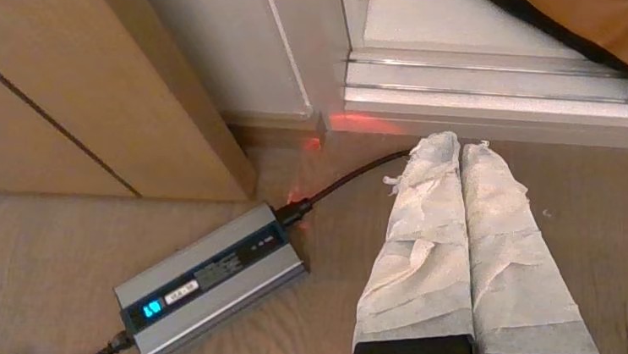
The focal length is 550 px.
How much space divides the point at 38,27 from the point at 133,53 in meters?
0.07

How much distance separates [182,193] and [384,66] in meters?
0.32

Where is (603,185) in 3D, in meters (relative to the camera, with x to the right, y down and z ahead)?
(0.397, 0.012, 0.707)

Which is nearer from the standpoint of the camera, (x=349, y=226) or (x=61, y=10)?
(x=61, y=10)

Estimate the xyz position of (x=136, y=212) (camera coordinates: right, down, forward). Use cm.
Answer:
(-24.1, 5.0, 80.5)

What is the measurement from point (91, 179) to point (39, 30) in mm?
306

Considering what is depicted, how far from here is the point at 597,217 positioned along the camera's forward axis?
690 millimetres

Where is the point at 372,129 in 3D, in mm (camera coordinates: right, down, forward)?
(85, -68, 795)

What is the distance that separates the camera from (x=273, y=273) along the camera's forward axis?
0.68m

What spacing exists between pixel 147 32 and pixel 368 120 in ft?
1.21

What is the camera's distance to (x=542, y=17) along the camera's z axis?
682 millimetres

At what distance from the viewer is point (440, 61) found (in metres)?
0.76

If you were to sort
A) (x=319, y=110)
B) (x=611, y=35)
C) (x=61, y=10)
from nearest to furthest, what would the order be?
(x=61, y=10) → (x=611, y=35) → (x=319, y=110)

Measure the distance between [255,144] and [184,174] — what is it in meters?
0.14

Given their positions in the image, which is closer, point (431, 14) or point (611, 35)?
point (611, 35)

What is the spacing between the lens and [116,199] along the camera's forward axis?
0.82 metres

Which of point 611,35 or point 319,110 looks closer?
point 611,35

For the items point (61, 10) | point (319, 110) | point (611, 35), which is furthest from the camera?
point (319, 110)

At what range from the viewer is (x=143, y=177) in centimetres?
72.1

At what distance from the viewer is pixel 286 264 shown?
683mm

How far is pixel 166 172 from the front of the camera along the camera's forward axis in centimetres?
70.2

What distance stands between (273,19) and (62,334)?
1.582 feet

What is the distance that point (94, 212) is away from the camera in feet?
2.68
